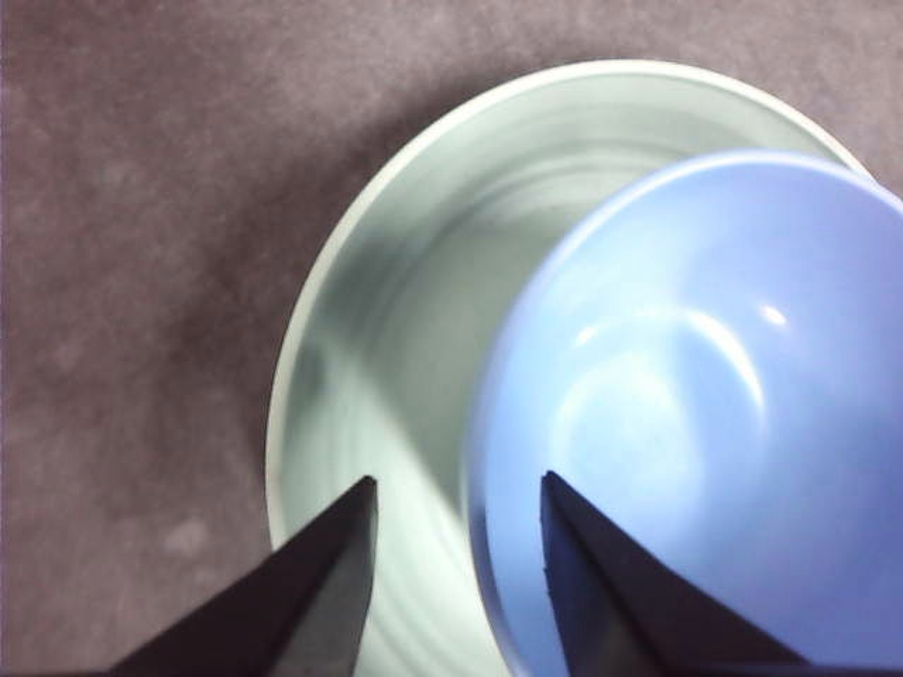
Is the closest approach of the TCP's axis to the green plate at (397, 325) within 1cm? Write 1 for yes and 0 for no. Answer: 0
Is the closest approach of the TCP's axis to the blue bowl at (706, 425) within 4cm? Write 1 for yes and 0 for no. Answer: 0
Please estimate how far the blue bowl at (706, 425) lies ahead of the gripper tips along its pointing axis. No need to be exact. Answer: I'd say 6cm.
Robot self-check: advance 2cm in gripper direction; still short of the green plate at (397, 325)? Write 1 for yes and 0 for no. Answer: 1
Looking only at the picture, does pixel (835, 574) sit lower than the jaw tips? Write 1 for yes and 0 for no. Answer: 1.
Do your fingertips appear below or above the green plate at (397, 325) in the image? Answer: In the image, the fingertips are below the green plate at (397, 325).
